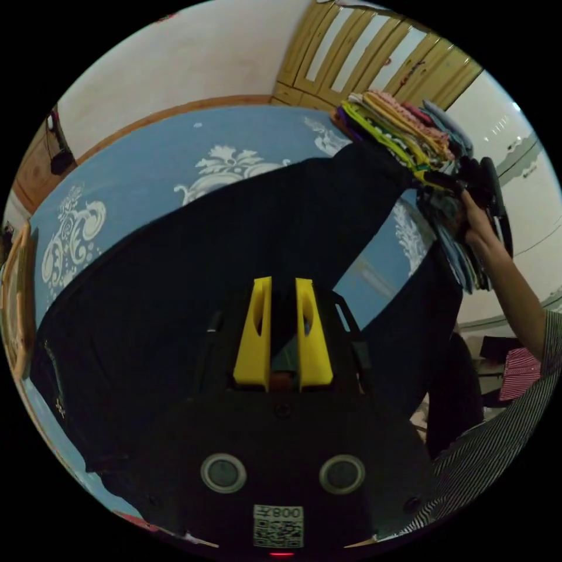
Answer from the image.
Q1. Pixel [162, 196] is how far from the camera? Answer in a sentence.
A1. It's about 9.8 in away.

Q2. Quick one: depth of pixel [249, 229]? Tell me briefly.
A2. Depth: 10.5 in.

Q3. Which has the lower depth value, pixel [304, 208] or pixel [379, 215]? Answer in a sentence.
A3. I'd say pixel [304, 208].

Q4. depth check: pixel [408, 300] beyond pixel [236, 237]? Answer yes or no.
A4. Yes

